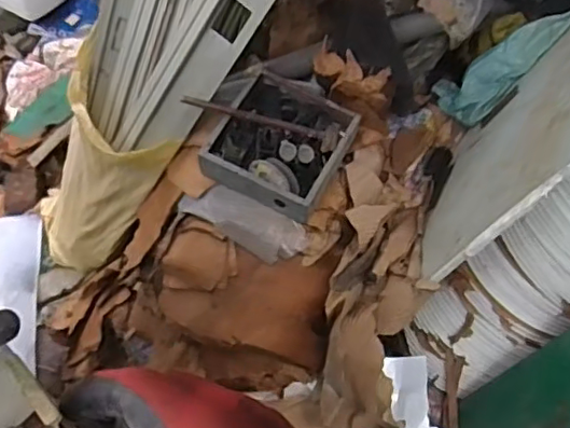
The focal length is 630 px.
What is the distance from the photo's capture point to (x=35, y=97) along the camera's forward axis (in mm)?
2178

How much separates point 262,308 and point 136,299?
36.6 cm

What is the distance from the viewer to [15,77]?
7.438 ft

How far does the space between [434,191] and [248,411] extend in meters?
1.214

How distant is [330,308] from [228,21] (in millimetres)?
613

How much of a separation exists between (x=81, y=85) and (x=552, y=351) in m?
1.117

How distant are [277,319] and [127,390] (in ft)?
3.464

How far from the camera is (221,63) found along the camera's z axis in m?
1.230

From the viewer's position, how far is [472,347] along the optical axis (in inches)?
55.02

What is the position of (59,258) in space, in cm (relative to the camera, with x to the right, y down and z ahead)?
(-60.6, 12.7, 176.8)

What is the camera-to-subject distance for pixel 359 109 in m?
1.297

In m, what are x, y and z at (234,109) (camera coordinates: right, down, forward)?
(-0.097, -0.208, 1.307)

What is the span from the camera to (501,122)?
1372 mm

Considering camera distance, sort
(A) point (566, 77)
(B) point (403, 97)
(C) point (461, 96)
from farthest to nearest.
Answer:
(C) point (461, 96), (B) point (403, 97), (A) point (566, 77)

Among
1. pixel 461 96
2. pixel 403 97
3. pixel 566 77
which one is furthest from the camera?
pixel 461 96

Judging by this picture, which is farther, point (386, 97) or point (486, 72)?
point (486, 72)

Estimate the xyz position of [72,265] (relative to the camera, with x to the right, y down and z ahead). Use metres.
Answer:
(-0.552, 0.142, 1.707)

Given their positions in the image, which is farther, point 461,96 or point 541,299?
point 461,96

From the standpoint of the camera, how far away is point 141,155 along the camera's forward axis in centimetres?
140.7

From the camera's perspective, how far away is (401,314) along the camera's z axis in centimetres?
119.1

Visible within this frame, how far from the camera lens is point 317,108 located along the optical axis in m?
1.338

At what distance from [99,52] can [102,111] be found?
13.0 cm

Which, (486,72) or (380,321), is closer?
(380,321)
